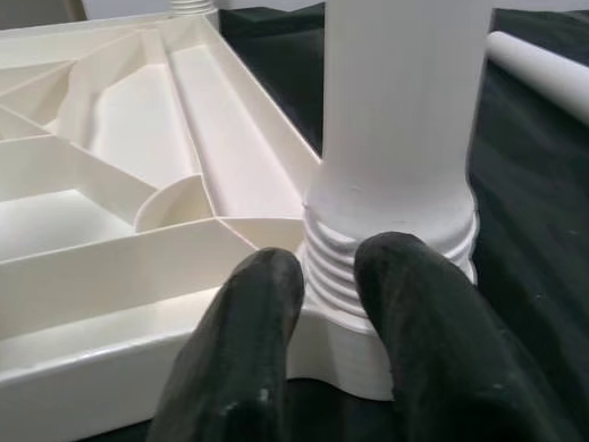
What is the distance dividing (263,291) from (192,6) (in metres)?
0.41

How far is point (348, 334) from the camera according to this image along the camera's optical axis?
0.11m

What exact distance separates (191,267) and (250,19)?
0.41m

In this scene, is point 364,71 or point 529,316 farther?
point 529,316

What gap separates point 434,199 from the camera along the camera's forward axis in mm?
101

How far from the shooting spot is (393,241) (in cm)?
9.3

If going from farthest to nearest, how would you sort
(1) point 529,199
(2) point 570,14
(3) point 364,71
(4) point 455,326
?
(2) point 570,14, (1) point 529,199, (3) point 364,71, (4) point 455,326

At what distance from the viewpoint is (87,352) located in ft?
0.35

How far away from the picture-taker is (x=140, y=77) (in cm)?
36.9

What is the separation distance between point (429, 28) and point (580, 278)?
123 millimetres

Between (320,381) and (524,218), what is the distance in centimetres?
11.8

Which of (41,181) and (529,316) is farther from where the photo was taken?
(41,181)

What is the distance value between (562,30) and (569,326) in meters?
0.42

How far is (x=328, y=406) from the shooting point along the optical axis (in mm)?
124

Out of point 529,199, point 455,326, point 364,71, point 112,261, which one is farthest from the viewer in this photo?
point 529,199

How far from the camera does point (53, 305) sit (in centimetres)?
14.3

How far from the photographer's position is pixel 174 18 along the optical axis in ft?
1.36

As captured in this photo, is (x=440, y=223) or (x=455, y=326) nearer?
(x=455, y=326)

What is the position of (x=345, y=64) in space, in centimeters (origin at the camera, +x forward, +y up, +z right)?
(9.0, 3.1, 1.0)

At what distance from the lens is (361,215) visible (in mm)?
106

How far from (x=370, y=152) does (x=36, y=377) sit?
9.0 centimetres

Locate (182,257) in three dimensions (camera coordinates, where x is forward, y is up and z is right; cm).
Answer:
(15.0, -1.2, -3.7)

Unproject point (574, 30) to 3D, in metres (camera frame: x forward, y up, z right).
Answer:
(0.454, 0.190, 0.279)
